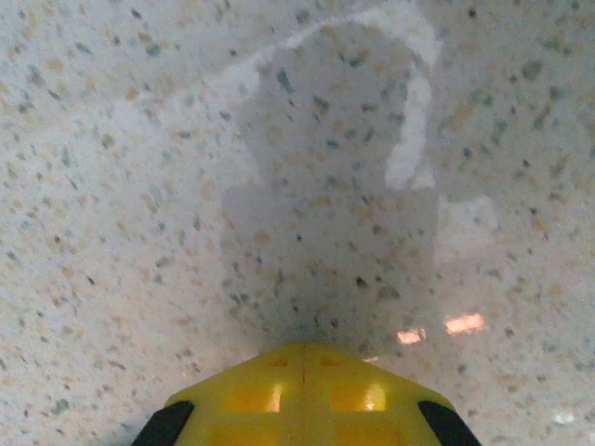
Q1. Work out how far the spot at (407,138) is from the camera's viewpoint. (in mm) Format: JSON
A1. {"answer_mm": 75}

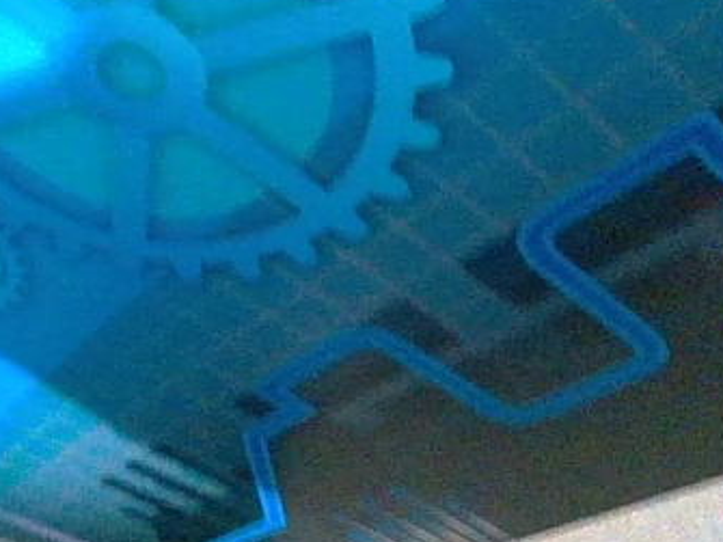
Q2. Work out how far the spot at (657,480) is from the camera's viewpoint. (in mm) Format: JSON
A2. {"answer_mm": 620}

